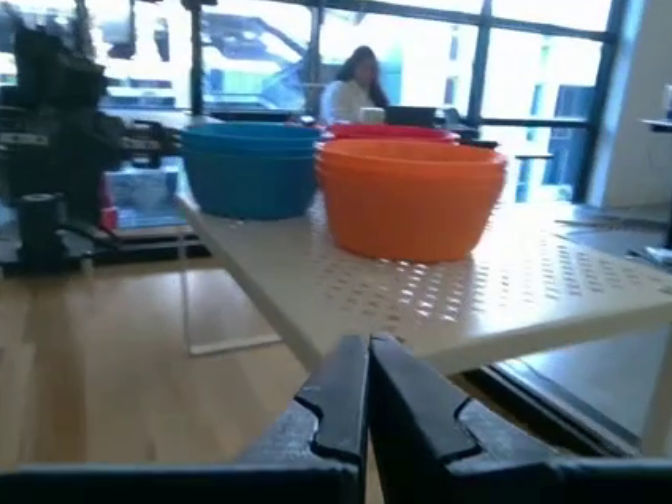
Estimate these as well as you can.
Estimate how far from the lens the orange bowls seen at column 409, row 197 is. I need it in centimetres.
roughly 27.0cm
the camera and pixel column 119, row 279 more than 50cm apart?
yes
Give the depth of pixel column 35, row 295 relative to the camera. I need it in centimetres.
roughly 59.4cm
Distance of pixel column 591, row 72 from the lens? I need it in centimetres.
roughly 441.7cm
Give me the direct distance from pixel column 176, row 284 to the orange bowls seen at column 409, row 197. I need it in centimetres.
roughly 46.0cm
